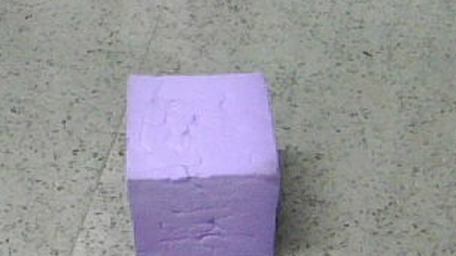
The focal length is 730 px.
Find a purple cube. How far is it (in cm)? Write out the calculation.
Location: (201, 140)
Edge pixels: (127, 173), (278, 169)
Apparent span = sqrt((278 - 127)**2 + (173 - 169)**2) = 151 px
Real span ~ 5.7 cm
Depth = focal length * real span / apparent span = 730 * 5.7 / 151 = 27.6 cm
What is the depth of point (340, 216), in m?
0.34
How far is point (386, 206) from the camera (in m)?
0.34
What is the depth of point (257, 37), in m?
0.42
